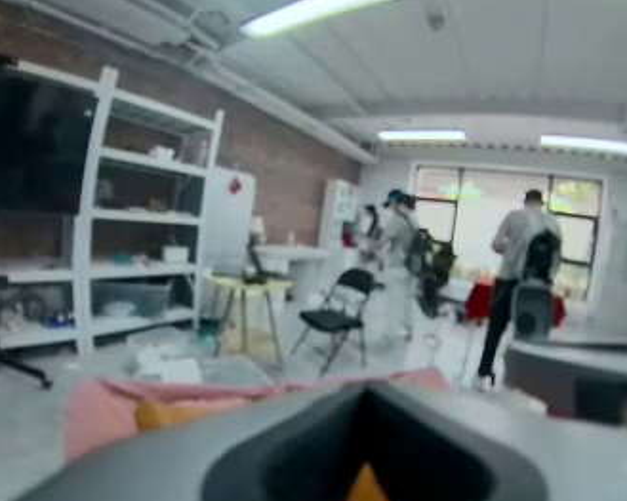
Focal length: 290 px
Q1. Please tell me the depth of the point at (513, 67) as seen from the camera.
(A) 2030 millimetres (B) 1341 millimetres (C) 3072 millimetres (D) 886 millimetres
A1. (A)

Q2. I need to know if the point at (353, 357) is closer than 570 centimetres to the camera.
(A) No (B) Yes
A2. (B)

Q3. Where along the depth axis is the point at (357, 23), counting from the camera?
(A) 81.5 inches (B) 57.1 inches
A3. (A)

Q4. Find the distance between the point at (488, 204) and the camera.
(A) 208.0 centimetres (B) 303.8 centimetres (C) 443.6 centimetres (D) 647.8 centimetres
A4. (C)

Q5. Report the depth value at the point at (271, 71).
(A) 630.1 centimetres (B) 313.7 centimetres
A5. (B)

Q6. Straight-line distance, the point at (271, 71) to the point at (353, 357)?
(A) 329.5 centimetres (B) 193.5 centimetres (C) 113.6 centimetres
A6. (A)

